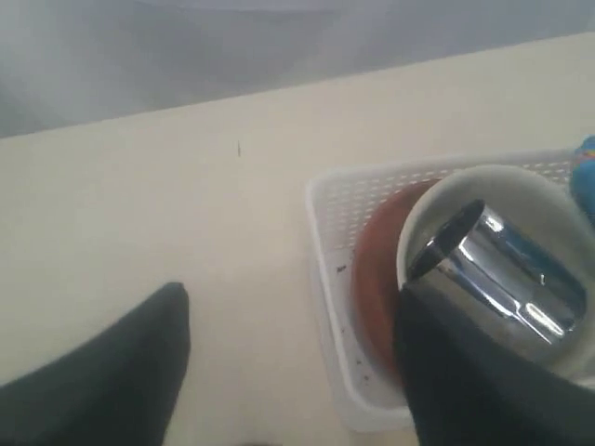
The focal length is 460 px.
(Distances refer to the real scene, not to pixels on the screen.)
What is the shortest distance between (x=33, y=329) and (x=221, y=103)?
257mm

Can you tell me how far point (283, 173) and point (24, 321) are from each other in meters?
0.22

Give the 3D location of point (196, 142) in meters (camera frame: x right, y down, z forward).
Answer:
(-0.092, -0.055, 0.422)

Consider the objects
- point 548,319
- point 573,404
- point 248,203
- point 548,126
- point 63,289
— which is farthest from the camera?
point 548,126

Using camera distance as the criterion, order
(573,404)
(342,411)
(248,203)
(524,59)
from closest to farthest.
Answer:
1. (573,404)
2. (342,411)
3. (248,203)
4. (524,59)

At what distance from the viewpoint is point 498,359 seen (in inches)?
3.15

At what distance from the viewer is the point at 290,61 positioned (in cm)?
46.6

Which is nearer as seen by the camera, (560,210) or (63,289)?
(560,210)

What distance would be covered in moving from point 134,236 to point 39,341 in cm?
9.4

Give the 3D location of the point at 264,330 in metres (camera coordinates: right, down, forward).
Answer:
(-0.022, 0.088, 0.316)

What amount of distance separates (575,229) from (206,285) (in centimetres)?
24.0

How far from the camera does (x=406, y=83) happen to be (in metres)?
0.49

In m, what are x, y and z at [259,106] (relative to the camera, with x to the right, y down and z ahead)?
(-0.036, -0.097, 0.458)

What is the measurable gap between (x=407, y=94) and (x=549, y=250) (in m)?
0.26

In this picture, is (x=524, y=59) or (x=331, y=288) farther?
(x=524, y=59)

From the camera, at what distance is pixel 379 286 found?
0.950 feet

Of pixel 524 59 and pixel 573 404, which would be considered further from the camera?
pixel 524 59

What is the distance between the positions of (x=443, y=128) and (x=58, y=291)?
0.36m

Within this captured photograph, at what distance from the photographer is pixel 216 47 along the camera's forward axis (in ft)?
1.41

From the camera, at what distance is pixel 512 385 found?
2.76 inches

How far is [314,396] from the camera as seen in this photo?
29.2 cm

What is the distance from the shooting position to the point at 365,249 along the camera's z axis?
298 mm

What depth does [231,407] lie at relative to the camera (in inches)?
11.23
